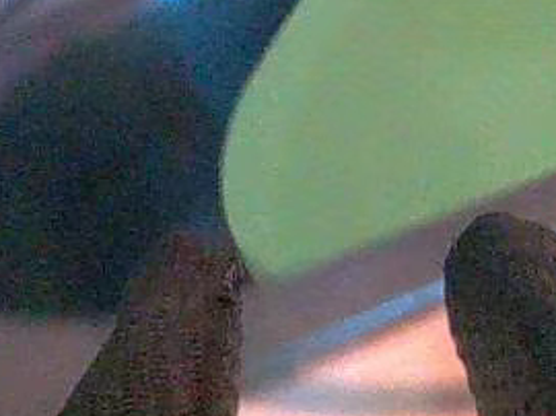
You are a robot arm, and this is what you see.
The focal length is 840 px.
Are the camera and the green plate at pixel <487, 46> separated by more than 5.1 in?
Yes.

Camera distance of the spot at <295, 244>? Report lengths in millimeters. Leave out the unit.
340

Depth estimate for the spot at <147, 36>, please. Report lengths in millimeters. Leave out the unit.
488

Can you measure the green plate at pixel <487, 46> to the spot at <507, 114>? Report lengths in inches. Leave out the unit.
1.3

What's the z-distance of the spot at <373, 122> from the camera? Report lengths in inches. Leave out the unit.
13.2

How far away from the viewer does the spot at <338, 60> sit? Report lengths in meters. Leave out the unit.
0.364

